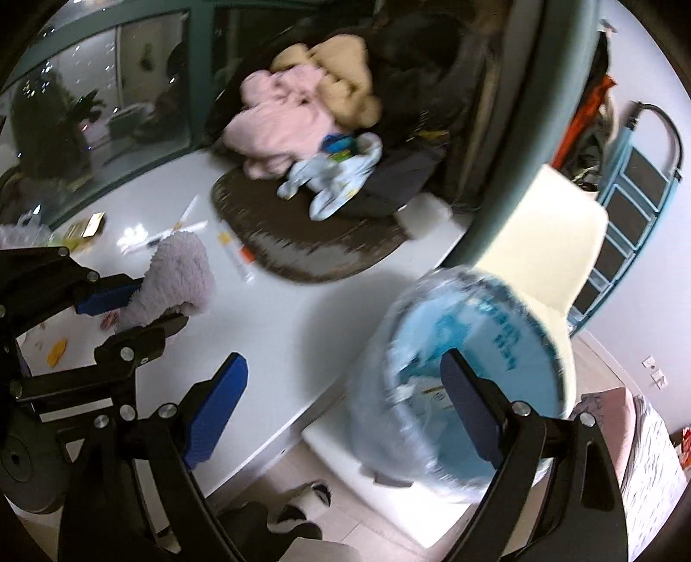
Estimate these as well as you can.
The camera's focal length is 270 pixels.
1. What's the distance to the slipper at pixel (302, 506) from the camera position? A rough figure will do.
57 centimetres
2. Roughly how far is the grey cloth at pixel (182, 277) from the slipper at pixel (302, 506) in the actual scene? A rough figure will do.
79 centimetres
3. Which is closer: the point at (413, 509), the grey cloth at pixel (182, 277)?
the grey cloth at pixel (182, 277)
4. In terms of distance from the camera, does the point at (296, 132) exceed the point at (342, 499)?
nope
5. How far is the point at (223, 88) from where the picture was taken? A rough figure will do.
59 centimetres
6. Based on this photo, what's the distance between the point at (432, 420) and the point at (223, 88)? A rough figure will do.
103 centimetres
